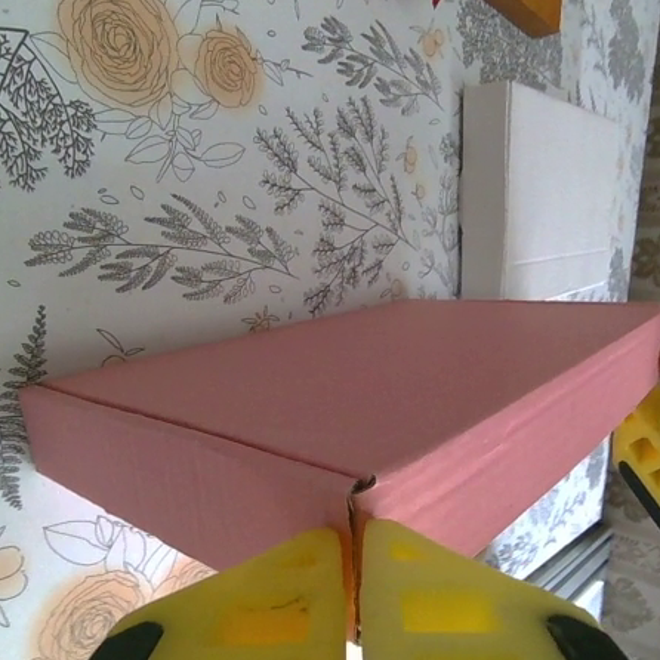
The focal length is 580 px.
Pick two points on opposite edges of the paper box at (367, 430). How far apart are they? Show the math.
Actual size ≈ 18.6 cm
Edges: (33, 449), (622, 417)
Size in the image = √((622 − 33)² + (449 − 417)²) = 590 px
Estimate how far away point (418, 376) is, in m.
0.154
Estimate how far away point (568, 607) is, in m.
0.065
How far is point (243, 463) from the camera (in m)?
0.106
